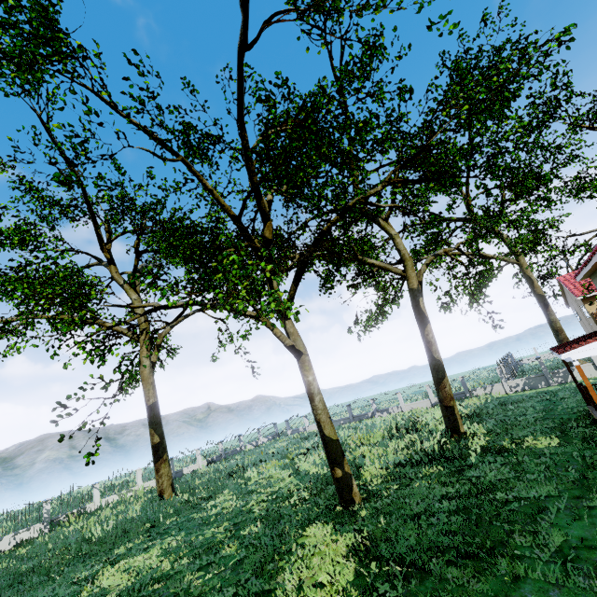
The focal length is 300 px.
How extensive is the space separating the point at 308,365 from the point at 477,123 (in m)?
12.2

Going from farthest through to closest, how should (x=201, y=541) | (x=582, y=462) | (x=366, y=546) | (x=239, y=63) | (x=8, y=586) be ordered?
(x=8, y=586) > (x=201, y=541) > (x=239, y=63) > (x=582, y=462) > (x=366, y=546)

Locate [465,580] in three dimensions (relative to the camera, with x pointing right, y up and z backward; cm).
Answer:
(320, -542, -573)

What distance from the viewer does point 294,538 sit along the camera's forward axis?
9633 millimetres

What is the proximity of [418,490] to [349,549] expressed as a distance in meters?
3.75

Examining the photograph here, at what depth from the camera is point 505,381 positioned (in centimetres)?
2642

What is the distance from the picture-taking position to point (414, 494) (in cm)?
1046

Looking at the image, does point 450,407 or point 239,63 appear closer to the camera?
point 239,63

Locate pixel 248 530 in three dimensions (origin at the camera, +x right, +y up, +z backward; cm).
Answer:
(-189, -876, -1128)

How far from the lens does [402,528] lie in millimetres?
8273

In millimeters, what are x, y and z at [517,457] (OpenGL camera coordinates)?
(8204, -5965, -11195)

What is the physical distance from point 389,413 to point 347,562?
2751 cm

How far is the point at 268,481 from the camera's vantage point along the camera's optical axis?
728 inches

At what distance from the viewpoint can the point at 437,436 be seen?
16234 mm

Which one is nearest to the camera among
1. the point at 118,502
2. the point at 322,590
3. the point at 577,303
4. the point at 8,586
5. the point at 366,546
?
the point at 322,590

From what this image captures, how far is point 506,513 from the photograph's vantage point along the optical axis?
7719 mm

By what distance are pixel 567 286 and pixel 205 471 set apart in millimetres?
43207

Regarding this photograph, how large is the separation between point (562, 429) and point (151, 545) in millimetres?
18263

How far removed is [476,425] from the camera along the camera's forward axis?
17.0 metres

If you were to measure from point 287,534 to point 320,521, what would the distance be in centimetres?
131

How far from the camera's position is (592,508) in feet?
22.7

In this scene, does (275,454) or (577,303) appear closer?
(275,454)

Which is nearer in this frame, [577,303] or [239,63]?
[239,63]
